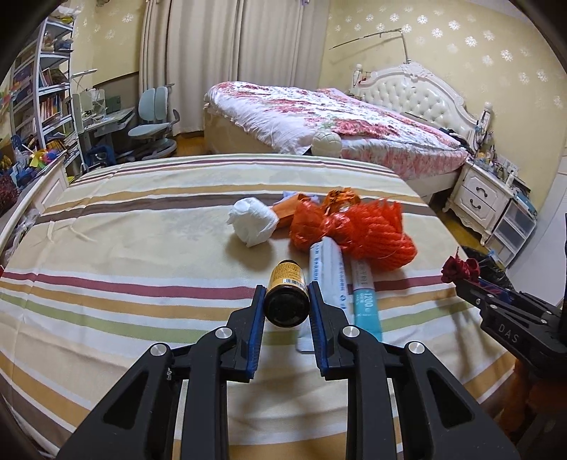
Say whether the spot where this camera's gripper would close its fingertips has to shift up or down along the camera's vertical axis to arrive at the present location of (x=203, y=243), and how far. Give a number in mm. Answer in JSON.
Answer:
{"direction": "up", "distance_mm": 29}

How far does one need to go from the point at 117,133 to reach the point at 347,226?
9.187ft

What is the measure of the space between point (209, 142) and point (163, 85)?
3.470 feet

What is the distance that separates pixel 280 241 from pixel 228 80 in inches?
110.01

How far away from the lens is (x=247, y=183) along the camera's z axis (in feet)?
1.037

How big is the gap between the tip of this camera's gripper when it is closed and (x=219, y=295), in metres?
0.070

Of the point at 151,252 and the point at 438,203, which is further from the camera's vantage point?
the point at 438,203

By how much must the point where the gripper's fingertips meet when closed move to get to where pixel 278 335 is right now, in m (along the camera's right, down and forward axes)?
(-0.005, 0.037, 0.020)

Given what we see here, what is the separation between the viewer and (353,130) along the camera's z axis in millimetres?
690

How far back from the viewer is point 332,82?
8.854 feet

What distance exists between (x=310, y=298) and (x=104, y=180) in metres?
0.454

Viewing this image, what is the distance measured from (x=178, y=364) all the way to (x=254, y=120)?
0.948 m

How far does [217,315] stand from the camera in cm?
15.6

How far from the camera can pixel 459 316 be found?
16.6 cm

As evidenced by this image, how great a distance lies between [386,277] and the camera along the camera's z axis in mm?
201

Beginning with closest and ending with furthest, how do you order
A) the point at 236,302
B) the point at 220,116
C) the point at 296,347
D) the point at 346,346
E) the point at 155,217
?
the point at 346,346, the point at 296,347, the point at 236,302, the point at 155,217, the point at 220,116

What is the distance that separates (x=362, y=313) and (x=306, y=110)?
90.1 centimetres

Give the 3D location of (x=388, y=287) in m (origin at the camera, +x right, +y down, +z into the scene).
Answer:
(0.100, 0.048, 0.192)

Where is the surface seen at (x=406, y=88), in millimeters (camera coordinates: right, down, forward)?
(1364, -1698, 1739)

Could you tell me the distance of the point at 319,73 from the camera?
2552 mm

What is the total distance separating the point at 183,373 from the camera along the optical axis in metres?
0.063

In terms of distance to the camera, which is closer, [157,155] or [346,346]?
[346,346]

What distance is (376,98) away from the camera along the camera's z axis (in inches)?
84.78

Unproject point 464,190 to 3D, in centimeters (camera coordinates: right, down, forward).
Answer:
(152.6, -40.6, 136.9)

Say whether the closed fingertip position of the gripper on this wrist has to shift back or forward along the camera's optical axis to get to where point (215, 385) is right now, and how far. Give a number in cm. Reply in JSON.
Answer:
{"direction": "back", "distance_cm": 7.8}

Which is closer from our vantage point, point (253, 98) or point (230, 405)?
point (230, 405)

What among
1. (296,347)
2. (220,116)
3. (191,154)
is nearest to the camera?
(296,347)
